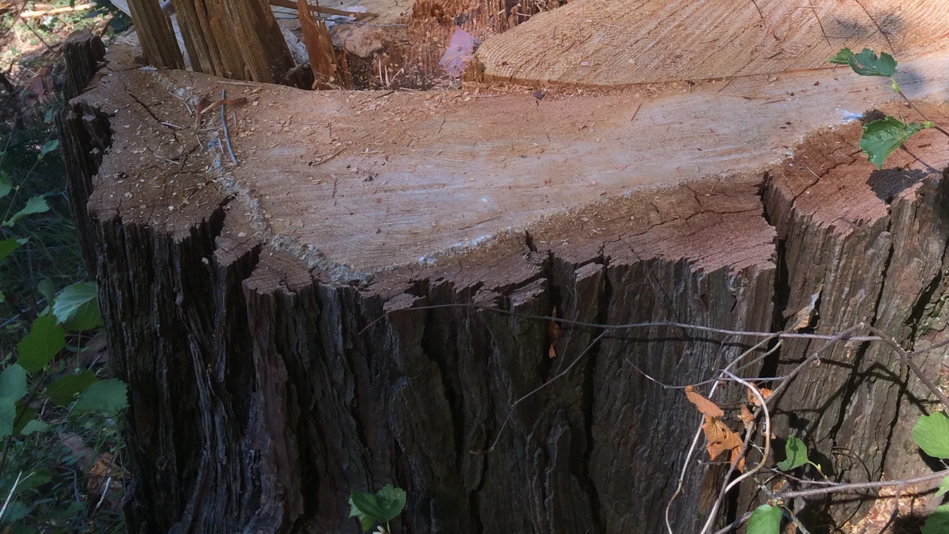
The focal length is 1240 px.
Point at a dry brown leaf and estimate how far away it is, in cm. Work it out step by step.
Position in the image: (714, 428)
Endpoints: (689, 385), (734, 465)
Size in pixels = √((734 − 689)² + (465 − 385)²) = 92 px
Physical size ≈ 7.9 cm
Depth = focal length × physical size / size in pixels = 1240 × 7.9 / 92 = 106.5 cm
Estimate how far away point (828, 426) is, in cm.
113.0
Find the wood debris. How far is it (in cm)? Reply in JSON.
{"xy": [315, 40], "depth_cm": 130.9}
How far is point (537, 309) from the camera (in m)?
1.009
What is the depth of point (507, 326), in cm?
101.7
